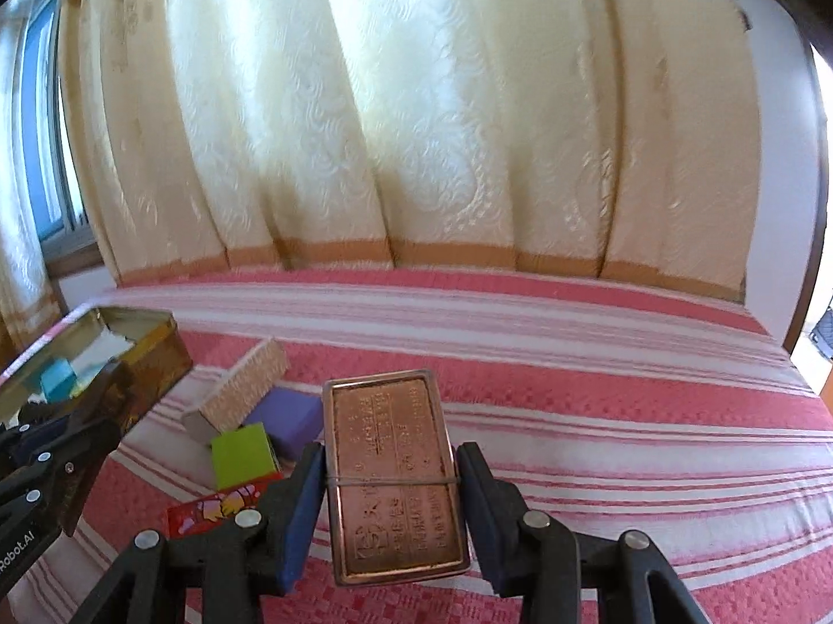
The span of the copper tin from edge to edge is 4.0 cm.
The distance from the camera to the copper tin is 10.6 cm.
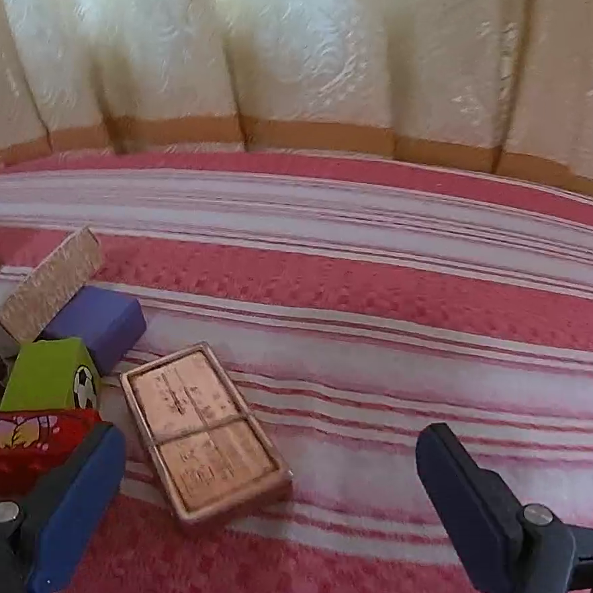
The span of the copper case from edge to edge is 4.1 cm.
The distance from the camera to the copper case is 14.4 cm.
